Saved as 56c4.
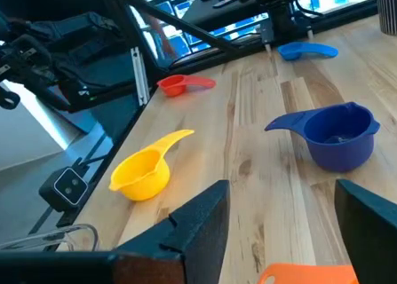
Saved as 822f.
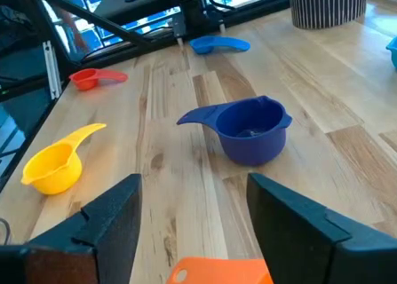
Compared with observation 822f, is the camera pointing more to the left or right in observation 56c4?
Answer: left
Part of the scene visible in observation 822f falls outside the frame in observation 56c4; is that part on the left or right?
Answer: right
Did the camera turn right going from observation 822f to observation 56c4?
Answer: no
